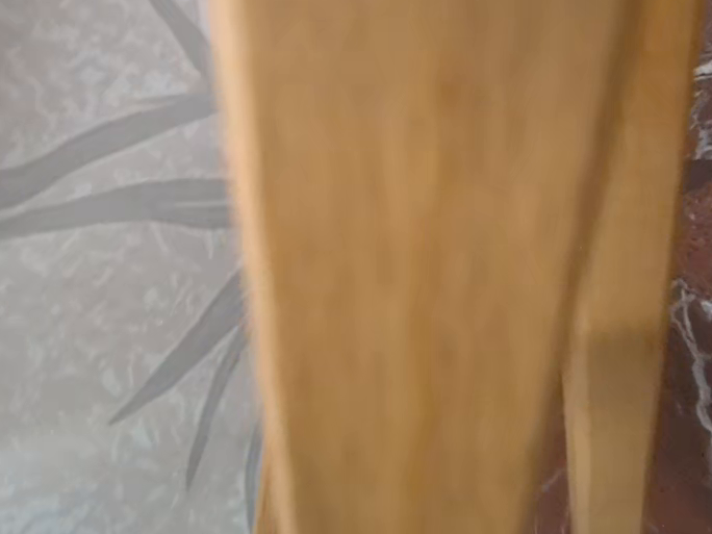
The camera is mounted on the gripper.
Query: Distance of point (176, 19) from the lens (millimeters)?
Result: ~439 mm
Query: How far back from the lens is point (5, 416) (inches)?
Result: ~18.6 in
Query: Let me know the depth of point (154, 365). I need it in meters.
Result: ~0.498 m
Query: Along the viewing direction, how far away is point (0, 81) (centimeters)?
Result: ~41.5 cm
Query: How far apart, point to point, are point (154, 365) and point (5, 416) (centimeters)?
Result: ~9.1 cm
